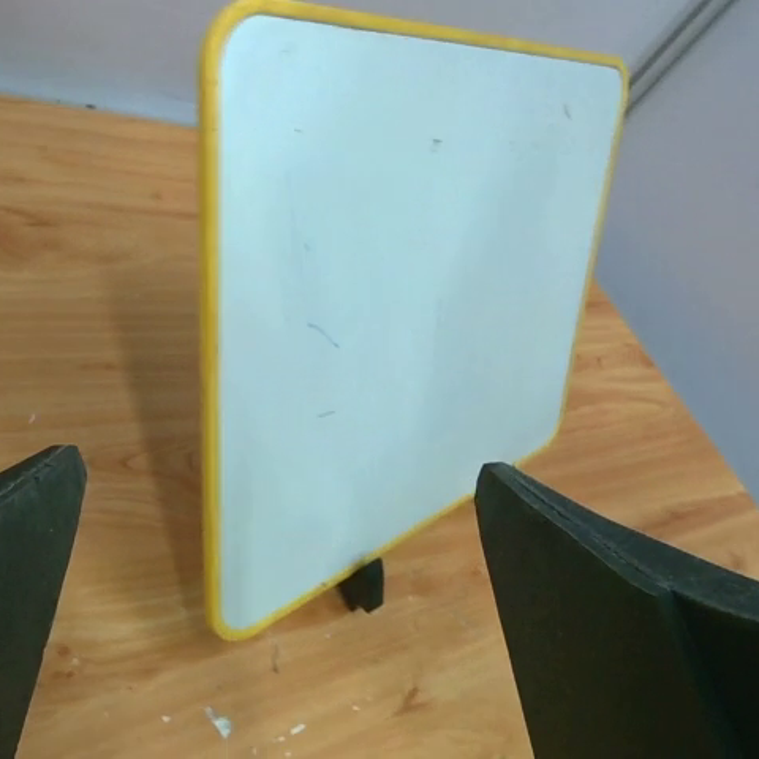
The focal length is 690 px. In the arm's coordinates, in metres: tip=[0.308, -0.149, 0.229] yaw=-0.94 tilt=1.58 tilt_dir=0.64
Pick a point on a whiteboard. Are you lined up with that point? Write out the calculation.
Whiteboard: at (410, 149)
Spot straight below the gripper: (77, 721)
Offset right in the image ≈ 0.065 m
Offset up in the image ≈ 0.200 m
Image right, in the arm's axes = (cos(yaw), sin(yaw)) = (cos(-0.94), sin(-0.94)) = (0.590, -0.808)
Image up, in the arm's axes = (-sin(yaw), cos(yaw)) = (0.808, 0.590)
Move = offset right * image right + offset up * image up = 0.065 * (0.590, -0.808) + 0.200 * (0.808, 0.590) = (0.200, 0.065) m
New position = tip + move = (0.308, -0.149) + (0.200, 0.065) = (0.508, -0.084) m
Distance to move = sqrt(0.200^2 + 0.065^2) = 0.210 m
Lined up (within 0.02 m)? 0.210 >= 0.02, so no
